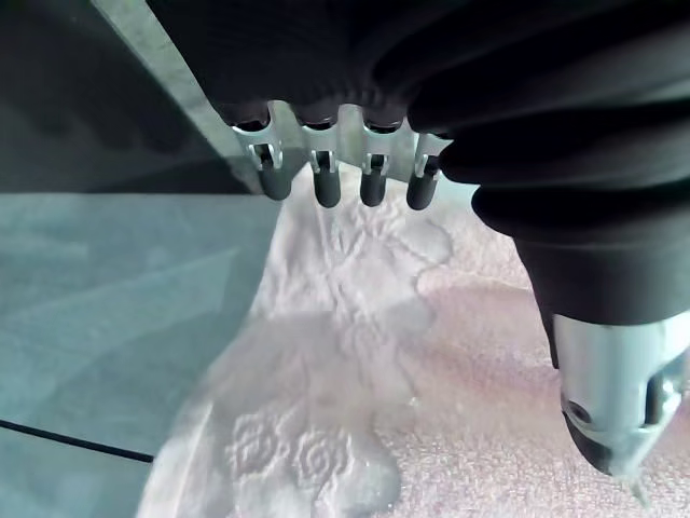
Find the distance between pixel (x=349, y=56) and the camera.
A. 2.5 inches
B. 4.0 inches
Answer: A
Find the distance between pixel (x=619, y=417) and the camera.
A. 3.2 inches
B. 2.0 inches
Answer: A
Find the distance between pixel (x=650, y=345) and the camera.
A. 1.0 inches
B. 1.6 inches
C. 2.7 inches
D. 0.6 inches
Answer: C
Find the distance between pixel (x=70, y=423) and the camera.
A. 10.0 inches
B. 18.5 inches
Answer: A
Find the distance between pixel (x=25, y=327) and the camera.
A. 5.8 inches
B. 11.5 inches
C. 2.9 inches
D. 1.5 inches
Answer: B
